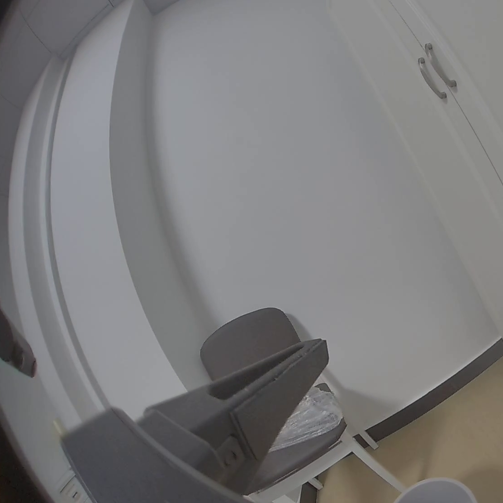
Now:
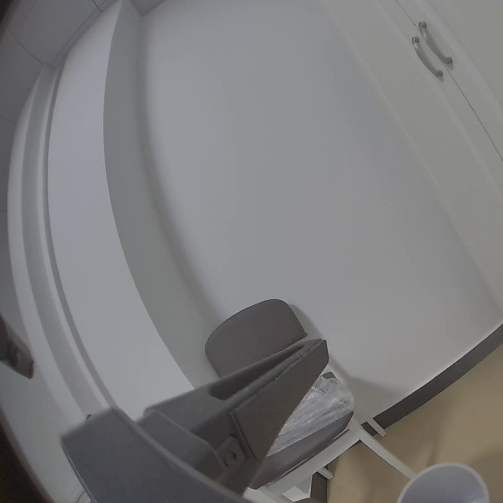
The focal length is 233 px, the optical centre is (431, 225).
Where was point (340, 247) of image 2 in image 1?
[339, 258]
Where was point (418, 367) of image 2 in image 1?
[412, 381]
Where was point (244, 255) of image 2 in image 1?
[243, 262]
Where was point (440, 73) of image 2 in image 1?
[444, 95]
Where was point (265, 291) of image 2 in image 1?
[262, 298]
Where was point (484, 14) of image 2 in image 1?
[489, 41]
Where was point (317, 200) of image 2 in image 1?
[318, 211]
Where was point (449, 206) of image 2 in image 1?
[448, 223]
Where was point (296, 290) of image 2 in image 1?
[293, 299]
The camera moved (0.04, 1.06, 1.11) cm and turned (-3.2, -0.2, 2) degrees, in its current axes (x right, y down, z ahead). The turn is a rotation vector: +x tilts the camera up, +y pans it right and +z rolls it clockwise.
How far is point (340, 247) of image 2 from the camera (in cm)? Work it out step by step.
In image 1: (339, 258)
Lens distortion: small
With the camera's turn undone = (339, 258) rotated by (3.2, 0.2, -2) degrees = (342, 248)
Parallax in x = 342 - 340 = 2 px, too small to triangulate
Estimated depth ≈ 88.0 cm
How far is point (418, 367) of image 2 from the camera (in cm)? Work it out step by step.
In image 1: (412, 381)
Lens distortion: too large to triangulate
Estimated depth ≈ 94.5 cm
